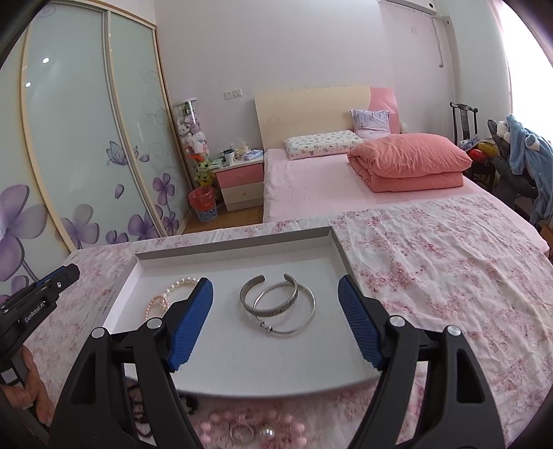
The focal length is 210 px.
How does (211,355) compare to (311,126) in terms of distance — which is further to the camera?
(311,126)

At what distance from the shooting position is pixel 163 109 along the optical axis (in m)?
1.68

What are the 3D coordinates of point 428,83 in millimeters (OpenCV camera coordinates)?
(1809, -1673, 1617)

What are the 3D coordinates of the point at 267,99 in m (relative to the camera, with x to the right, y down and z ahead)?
(-0.081, -1.180, 1.786)

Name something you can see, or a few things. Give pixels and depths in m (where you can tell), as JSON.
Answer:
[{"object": "grey tray", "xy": [242, 257], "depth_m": 0.301}, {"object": "wardrobe doors", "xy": [86, 145]}]

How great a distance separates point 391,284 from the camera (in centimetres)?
22.0

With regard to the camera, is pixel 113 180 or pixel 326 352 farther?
pixel 113 180

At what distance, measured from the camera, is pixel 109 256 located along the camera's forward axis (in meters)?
0.38

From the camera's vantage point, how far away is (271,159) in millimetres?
1769

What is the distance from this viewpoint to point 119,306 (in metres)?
0.23

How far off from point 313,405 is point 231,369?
0.09 m

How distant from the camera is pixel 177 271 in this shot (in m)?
0.30

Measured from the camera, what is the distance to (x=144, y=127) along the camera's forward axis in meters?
1.39

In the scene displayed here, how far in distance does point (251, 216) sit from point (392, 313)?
176.4 cm

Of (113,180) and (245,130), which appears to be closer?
(113,180)

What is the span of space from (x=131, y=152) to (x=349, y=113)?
1.96 metres

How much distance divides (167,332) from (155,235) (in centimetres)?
169.6

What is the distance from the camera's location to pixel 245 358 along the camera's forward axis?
0.18m
